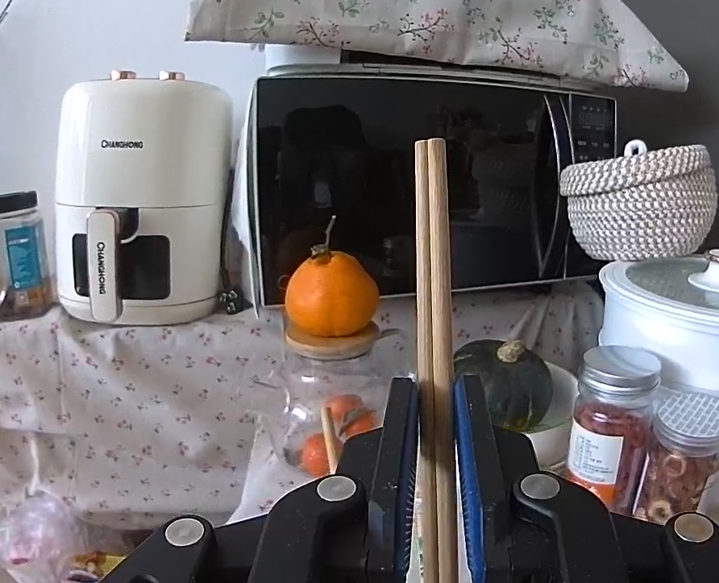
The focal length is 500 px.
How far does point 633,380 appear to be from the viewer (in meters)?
0.28

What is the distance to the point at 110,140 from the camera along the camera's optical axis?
49.5 cm

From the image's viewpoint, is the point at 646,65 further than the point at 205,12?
Yes

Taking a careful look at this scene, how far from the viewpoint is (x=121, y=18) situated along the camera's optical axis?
2.204 feet

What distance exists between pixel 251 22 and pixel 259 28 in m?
0.01

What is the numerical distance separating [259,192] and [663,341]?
0.39 metres

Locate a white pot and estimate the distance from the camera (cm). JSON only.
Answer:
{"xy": [718, 352], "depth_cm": 27.6}

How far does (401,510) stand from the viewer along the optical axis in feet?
0.25

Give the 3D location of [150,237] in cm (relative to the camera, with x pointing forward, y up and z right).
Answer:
(53.1, 5.7, -24.1)

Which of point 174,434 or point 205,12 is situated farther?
point 174,434

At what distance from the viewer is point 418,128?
50.8 cm

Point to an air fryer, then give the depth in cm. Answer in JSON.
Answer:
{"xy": [138, 207], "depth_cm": 51.8}

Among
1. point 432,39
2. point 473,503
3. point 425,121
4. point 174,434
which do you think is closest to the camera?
point 473,503

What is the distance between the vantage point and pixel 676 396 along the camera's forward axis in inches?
11.60

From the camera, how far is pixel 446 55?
478mm

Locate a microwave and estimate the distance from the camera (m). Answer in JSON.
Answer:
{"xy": [375, 175], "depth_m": 0.514}

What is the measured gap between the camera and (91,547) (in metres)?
0.50

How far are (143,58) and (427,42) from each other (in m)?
0.51

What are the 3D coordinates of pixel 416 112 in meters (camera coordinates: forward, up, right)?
(0.501, 0.190, 0.057)

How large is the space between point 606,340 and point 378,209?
0.883ft
